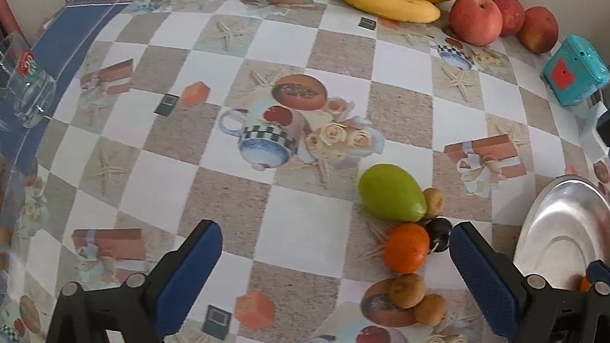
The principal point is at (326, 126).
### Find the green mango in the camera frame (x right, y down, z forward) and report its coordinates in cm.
(4.1, 3.6, 18.7)

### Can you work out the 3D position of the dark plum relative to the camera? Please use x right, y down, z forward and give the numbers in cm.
(7.9, 6.7, 18.6)

